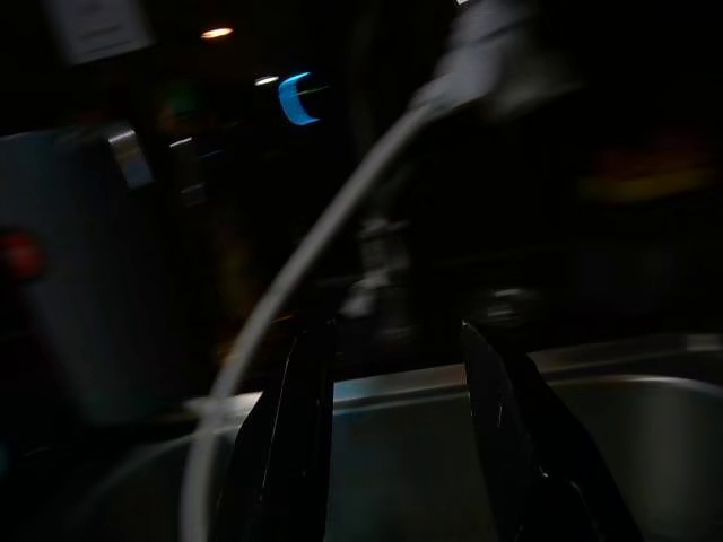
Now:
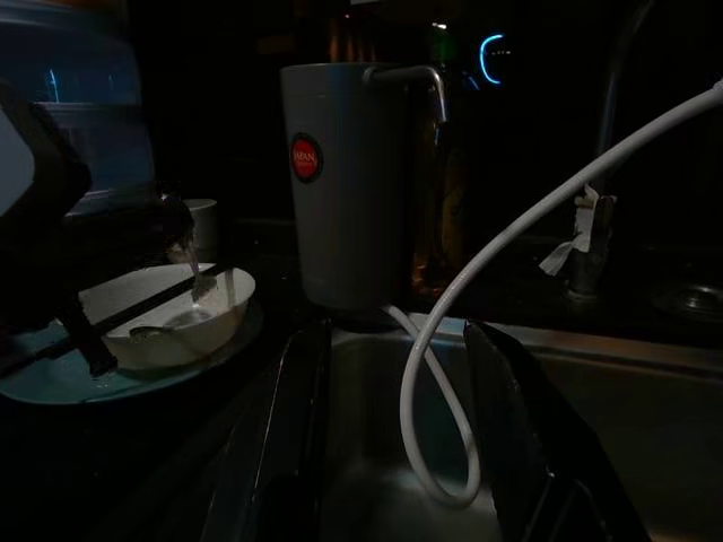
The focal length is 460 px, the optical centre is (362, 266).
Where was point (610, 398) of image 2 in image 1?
[446, 434]
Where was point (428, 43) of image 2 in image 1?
[165, 96]
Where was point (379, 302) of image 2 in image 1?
[179, 396]
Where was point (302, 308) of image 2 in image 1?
[80, 434]
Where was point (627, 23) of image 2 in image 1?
[352, 50]
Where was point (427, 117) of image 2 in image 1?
[180, 177]
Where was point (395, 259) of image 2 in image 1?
[185, 343]
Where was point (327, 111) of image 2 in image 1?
[34, 192]
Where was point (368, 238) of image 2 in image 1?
[138, 330]
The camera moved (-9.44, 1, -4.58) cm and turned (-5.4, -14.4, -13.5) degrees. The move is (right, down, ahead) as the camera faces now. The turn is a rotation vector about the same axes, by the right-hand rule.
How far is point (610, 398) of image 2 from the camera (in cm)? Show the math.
In image 1: (446, 434)
Lens distortion: small
Without the rotation = (446, 434) rotated by (5.4, 14.4, 13.5) degrees = (528, 425)
Shift in x = 528 − 610 = -82 px
Pixels from centre = 528 − 362 = 166 px
Depth = (focal length × move right − pixels from centre × move ahead) / shift = (460 × (-9.44) − 166 × (-4.58)) / (-82) = (-4342.4 − (-760.28)) / (-82) = -3582.12 / (-82) = 43.7 cm
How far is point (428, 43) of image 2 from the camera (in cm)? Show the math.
In image 1: (165, 96)
Lens distortion: small
Without the rotation = (165, 96) rotated by (5.4, 14.4, 13.5) degrees = (333, 29)
Shift in x = 333 − 428 = -95 px
Pixels from centre = 333 − 362 = -29 px
Depth = (focal length × move right − pixels from centre × move ahead) / shift = (460 × (-9.44) − (-29) × (-4.58)) / (-95) = (-4342.4 − 132.82) / (-95) = -4475.22 / (-95) = 47.1 cm
